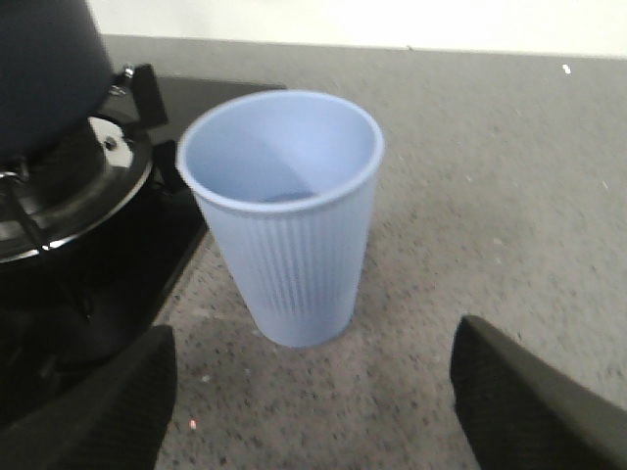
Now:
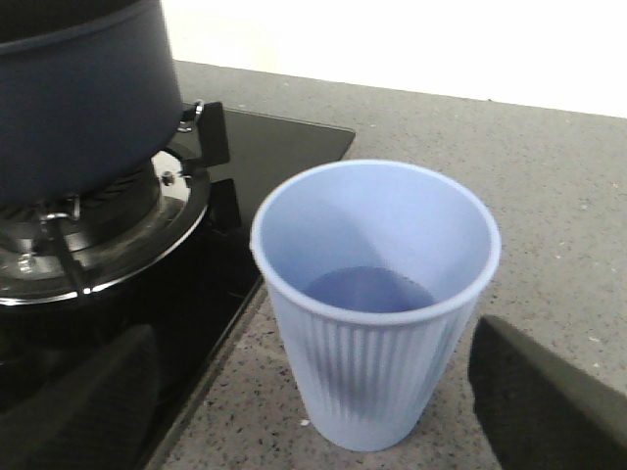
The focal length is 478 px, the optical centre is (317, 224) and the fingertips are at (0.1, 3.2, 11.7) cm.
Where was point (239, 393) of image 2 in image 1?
[196, 316]
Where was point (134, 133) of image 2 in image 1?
[70, 95]
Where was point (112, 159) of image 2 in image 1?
[52, 120]
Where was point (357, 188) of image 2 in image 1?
[269, 119]
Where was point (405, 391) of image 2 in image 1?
[325, 279]
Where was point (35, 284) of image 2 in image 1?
out of view
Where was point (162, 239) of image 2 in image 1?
[112, 195]
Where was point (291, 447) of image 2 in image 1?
[244, 352]
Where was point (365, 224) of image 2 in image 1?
[282, 151]
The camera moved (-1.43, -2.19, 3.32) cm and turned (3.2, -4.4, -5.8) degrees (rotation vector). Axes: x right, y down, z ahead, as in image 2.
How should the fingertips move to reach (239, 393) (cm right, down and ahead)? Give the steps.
Same point in image 1: (196, 316)
Lens distortion: small
Without the rotation = (196, 316) rotated by (-3.2, 4.4, 5.8) degrees = (223, 331)
Disparity in y = 331 − 393 = -62 px
Pixels from centre = 331 − 224 = 107 px
Depth = (focal length × move down − pixels from centre × move ahead) ÷ disparity = (478 × (-2.19) − 107 × 3.32) ÷ (-62) = (-1046.82 − 355.24) ÷ (-62) = -1402.06 ÷ (-62) = 22.6 cm
Right of the camera = (x − centre x) × depth ÷ focal length = (239 − 317) × 22.6 ÷ 478 = -3.7 cm
Down from the camera = (y − centre y) × depth ÷ focal length = (393 − 224) × 22.6 ÷ 478 = 8.0 cm
From the fingertips = (right, down, depth) − fingertips = (-3.7, 8.0, 22.6) − (0.1, 3.2, 11.7) = (-3.8, 4.8, 10.9) cm
Is that point where the fingertips would close? no
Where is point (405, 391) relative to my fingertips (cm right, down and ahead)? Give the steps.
Same point in image 1: (325, 279)
Lens distortion: small
Without the rotation = (325, 279) rotated by (-3.2, 4.4, 5.8) degrees = (355, 309)
Disparity in y = 309 − 391 = -82 px
Pixels from centre = 309 − 224 = 85 px
Depth = (focal length × move down − pixels from centre × move ahead) ÷ disparity = (478 × (-2.19) − 85 × 3.32) ÷ (-82) = (-1046.82 − 282.2) ÷ (-82) = -1329.02 ÷ (-82) = 16.2 cm
Right of the camera = (x − centre x) × depth ÷ focal length = (405 − 317) × 16.2 ÷ 478 = 3.0 cm
Down from the camera = (y − centre y) × depth ÷ focal length = (391 − 224) × 16.2 ÷ 478 = 5.7 cm
From the fingertips = (right, down, depth) − fingertips = (3.0, 5.7, 16.2) − (0.1, 3.2, 11.7) = (2.9, 2.5, 4.5) cm
Is that point where the fingertips would close? no
